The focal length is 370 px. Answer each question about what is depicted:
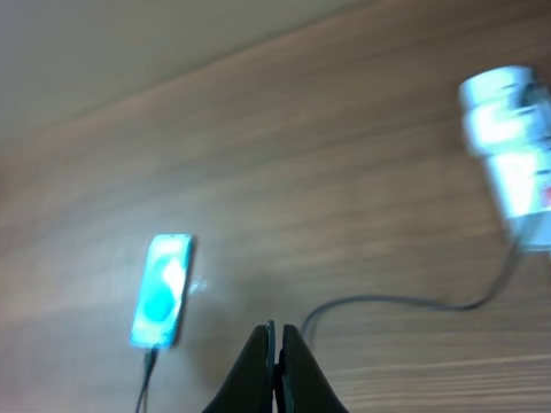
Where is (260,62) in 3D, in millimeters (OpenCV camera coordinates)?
(-25, -232, 600)

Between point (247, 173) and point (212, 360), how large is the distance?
24.7cm

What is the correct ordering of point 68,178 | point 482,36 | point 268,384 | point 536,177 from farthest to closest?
point 68,178 → point 482,36 → point 536,177 → point 268,384

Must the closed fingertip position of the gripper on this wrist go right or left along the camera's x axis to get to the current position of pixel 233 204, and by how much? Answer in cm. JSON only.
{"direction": "left", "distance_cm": 5.8}

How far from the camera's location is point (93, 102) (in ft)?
2.328

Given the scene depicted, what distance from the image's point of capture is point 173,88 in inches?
25.81

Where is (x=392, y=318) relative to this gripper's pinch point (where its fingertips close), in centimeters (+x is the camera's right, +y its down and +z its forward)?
(12.1, 8.2, 29.1)

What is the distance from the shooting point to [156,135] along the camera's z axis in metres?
0.628

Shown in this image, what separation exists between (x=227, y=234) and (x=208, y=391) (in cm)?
19.1

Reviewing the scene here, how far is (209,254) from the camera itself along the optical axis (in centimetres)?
49.9

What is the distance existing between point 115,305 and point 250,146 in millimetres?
298

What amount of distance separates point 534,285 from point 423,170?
6.33 inches

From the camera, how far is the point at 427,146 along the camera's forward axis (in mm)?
441

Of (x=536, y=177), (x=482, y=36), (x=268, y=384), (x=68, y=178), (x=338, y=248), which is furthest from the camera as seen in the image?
(x=68, y=178)

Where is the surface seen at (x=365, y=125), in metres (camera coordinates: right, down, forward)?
(0.117, -0.105, 0.483)

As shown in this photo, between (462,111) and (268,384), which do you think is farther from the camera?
(462,111)

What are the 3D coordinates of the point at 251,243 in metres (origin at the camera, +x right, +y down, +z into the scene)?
(-0.030, 0.048, 0.481)

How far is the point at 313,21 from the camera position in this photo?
588 mm

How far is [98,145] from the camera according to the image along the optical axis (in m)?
0.678

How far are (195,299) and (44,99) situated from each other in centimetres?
50.4

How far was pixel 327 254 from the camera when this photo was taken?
438 millimetres

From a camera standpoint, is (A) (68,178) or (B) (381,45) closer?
(B) (381,45)

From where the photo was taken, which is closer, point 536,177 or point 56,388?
point 536,177

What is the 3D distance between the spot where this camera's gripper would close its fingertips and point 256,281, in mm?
369

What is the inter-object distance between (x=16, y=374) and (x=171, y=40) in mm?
562

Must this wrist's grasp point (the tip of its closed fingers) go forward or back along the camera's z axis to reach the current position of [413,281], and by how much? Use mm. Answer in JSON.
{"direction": "forward", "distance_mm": 296}

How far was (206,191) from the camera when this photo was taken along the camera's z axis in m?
0.541
